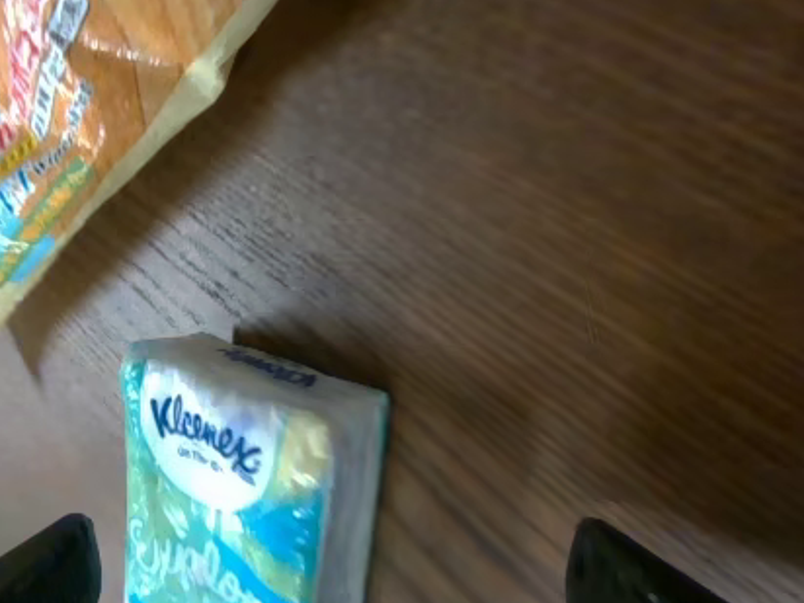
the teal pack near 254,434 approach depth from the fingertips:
26 mm
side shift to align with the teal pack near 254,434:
Left by 14 mm
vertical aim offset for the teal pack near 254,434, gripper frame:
Up by 3 mm
